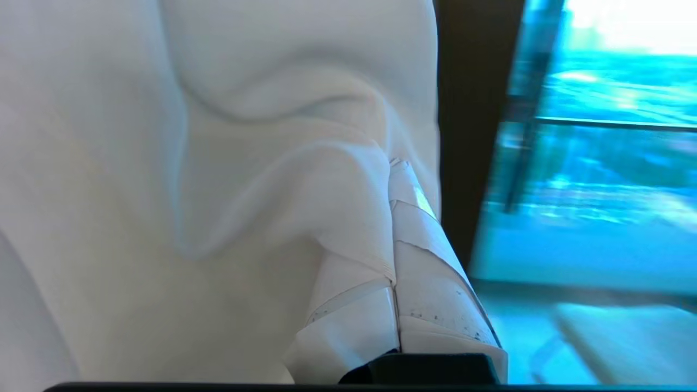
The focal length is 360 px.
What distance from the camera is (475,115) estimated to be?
32.8 cm

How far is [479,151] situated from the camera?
1.131 feet

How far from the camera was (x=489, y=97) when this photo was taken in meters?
0.32
